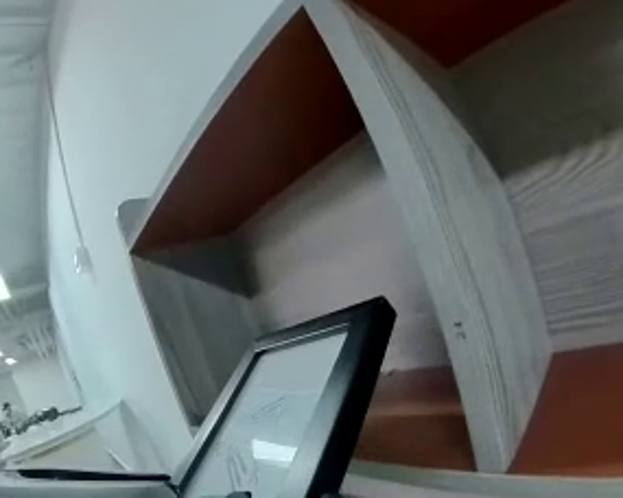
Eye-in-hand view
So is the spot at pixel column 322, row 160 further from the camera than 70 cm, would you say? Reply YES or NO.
NO
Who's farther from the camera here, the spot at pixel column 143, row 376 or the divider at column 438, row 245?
The spot at pixel column 143, row 376
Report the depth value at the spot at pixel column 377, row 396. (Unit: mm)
Around 228 mm
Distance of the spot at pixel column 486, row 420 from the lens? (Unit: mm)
Around 100 mm
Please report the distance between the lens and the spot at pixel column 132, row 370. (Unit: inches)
Around 38.8 in
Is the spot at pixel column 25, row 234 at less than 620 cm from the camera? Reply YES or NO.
YES
